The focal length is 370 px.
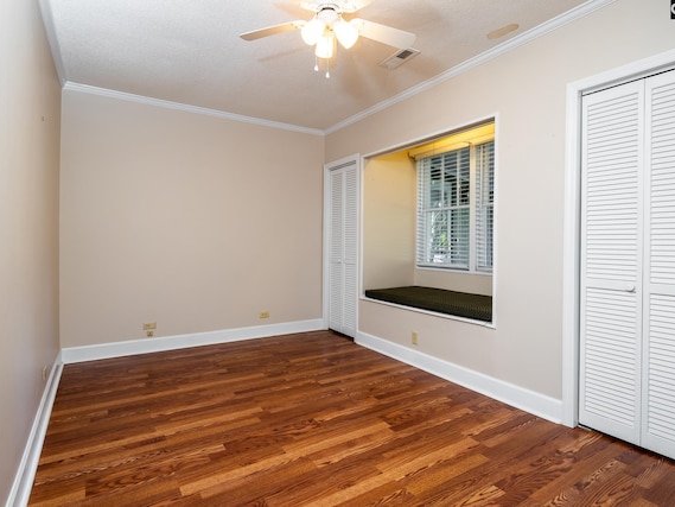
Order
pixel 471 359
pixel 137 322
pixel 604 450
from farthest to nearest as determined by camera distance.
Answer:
pixel 137 322, pixel 471 359, pixel 604 450

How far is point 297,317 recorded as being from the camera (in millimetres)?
4986

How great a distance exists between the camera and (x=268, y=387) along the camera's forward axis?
3.12 m

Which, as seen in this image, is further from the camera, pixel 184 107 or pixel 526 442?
pixel 184 107

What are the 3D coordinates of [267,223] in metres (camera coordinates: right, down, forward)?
(-0.91, -0.38, 4.76)

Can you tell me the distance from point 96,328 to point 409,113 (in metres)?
3.88

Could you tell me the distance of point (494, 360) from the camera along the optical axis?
300cm

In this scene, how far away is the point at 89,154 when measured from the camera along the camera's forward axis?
12.1 feet

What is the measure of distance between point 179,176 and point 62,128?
1.14 meters

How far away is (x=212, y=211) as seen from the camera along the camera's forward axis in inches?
172

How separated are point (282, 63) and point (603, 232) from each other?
8.97ft

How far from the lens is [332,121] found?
475 centimetres

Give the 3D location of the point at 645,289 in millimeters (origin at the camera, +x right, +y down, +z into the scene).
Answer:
(1802, 208, 2220)

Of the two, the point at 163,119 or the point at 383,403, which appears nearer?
the point at 383,403

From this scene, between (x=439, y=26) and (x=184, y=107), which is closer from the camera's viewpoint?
(x=439, y=26)

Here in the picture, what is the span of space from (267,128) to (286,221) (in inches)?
47.5

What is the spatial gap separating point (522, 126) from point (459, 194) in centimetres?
165

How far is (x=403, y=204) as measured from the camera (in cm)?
481

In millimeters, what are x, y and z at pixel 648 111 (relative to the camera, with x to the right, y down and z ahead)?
(1803, -827, 2204)

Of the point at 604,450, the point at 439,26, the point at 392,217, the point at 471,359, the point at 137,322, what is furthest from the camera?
the point at 392,217

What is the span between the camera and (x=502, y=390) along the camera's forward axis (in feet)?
9.61

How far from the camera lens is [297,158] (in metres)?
4.97

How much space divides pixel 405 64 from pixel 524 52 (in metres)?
0.92
